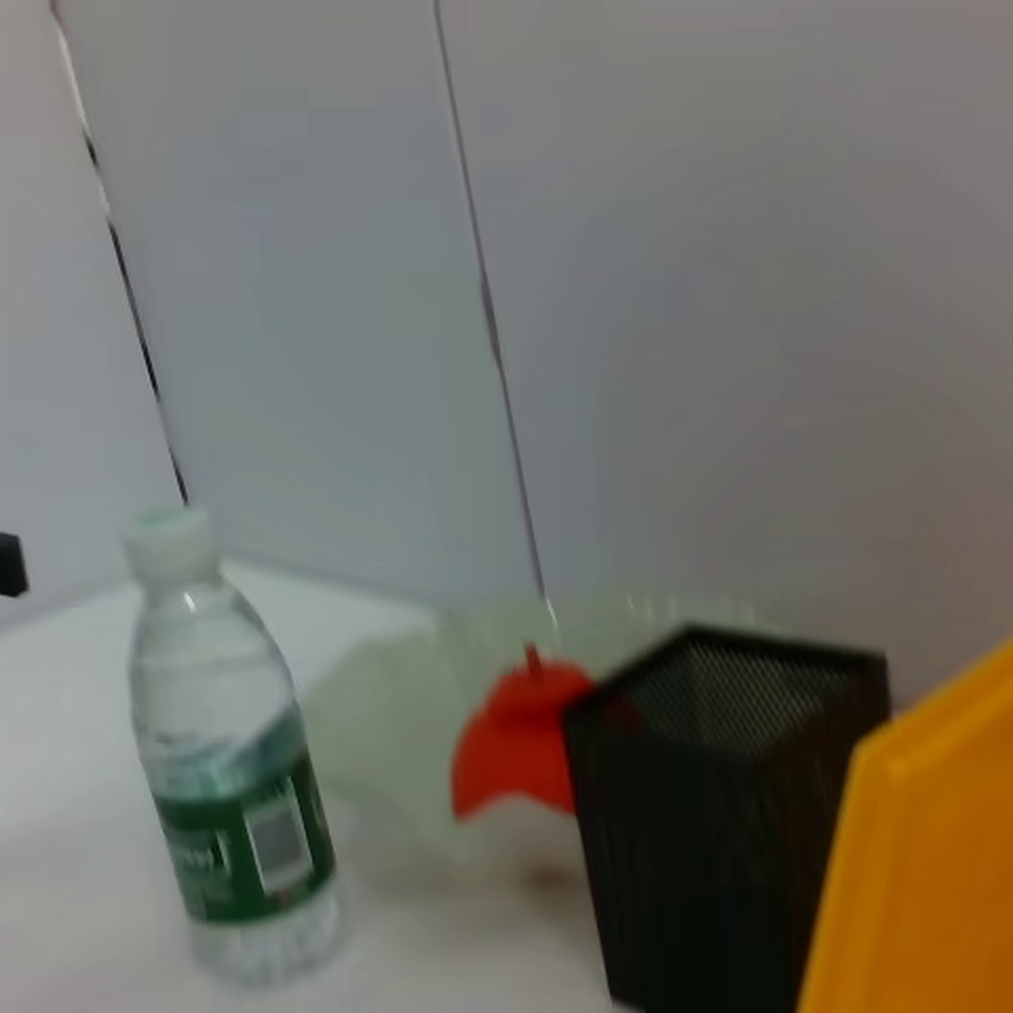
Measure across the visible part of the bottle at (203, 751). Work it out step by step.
Real span: about 5.8 cm
Edges: (144, 766), (302, 727)
Span in the image = sqrt((302 - 144)^2 + (766 - 727)^2) = 163 px
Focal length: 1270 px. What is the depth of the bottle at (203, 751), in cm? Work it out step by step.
Distance from the camera = focal length * real span / span in the image = 1270 * 5.8 / 163 = 45.2 cm
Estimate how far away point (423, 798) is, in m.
0.556
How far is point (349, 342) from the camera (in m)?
0.801
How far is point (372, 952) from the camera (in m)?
0.483
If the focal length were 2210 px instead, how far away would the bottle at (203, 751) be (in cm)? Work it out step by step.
Distance from the camera = focal length * real span / span in the image = 2210 * 5.8 / 163 = 78.6 cm
